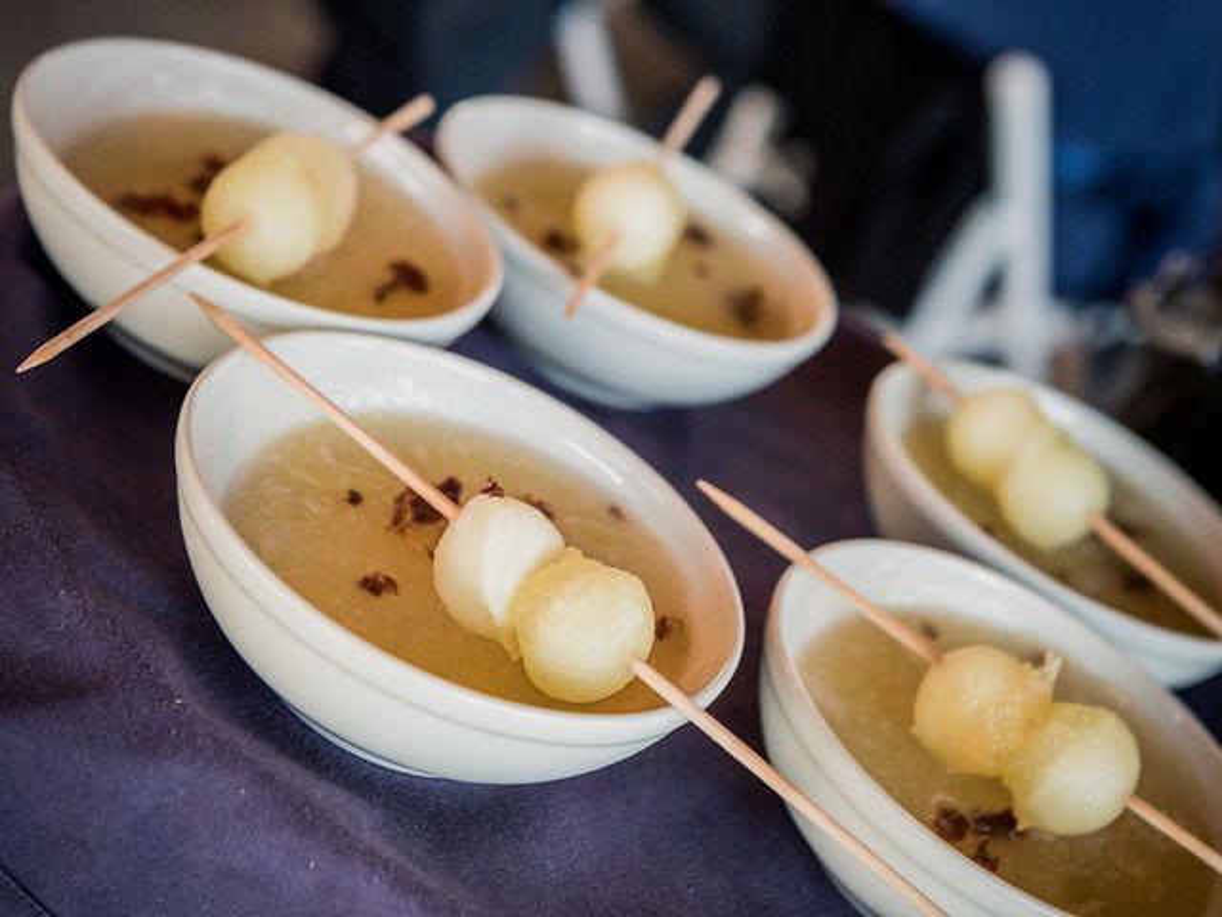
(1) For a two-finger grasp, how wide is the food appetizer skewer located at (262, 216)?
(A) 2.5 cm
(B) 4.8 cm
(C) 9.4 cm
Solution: A
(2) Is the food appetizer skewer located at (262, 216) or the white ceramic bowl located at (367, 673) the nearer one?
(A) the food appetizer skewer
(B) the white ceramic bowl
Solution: B
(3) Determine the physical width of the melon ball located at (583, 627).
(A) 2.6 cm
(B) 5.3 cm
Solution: A
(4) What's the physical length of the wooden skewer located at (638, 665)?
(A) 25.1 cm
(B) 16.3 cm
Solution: B
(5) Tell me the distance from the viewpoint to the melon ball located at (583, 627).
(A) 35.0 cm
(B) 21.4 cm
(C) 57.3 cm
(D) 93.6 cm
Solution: A
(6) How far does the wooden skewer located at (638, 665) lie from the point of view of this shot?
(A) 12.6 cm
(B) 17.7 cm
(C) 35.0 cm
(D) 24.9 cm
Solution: C
